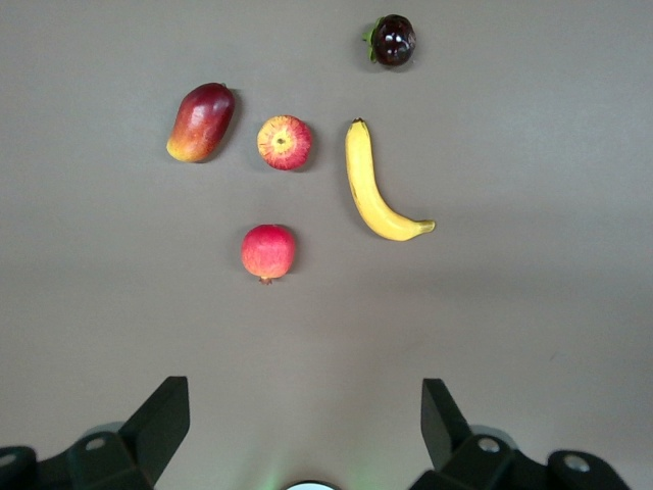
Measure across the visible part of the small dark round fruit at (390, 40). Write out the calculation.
Real size: about 6.0 cm
Endpoints: (368, 40), (415, 40)
Apparent size = 415 - 368 = 47 px
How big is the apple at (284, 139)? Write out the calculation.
Real size: about 7.0 cm
Endpoints: (284, 115), (284, 169)
Apparent size = 169 - 115 = 54 px
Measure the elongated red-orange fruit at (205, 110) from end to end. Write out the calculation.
Real size: about 11.3 cm
Endpoints: (186, 160), (217, 83)
Apparent size = sqrt((217 - 186)^2 + (160 - 83)^2) = 83 px
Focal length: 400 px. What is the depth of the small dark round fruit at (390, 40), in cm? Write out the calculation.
Distance from the camera = focal length * real size / apparent size = 400 * 6.0 / 47 = 51.1 cm
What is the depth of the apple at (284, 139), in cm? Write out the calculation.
Distance from the camera = focal length * real size / apparent size = 400 * 7.0 / 54 = 51.9 cm
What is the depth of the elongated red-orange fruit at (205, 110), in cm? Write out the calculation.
Distance from the camera = focal length * real size / apparent size = 400 * 11.3 / 83 = 54.5 cm
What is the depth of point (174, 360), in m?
0.665
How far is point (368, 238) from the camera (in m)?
0.605
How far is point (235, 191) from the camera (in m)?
0.599
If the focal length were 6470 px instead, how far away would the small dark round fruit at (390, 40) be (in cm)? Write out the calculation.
Distance from the camera = focal length * real size / apparent size = 6470 * 6.0 / 47 = 826.0 cm
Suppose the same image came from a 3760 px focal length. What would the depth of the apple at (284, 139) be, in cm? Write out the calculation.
Distance from the camera = focal length * real size / apparent size = 3760 * 7.0 / 54 = 487.4 cm
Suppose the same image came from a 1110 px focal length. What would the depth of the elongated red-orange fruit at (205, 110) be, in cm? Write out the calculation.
Distance from the camera = focal length * real size / apparent size = 1110 * 11.3 / 83 = 151.1 cm
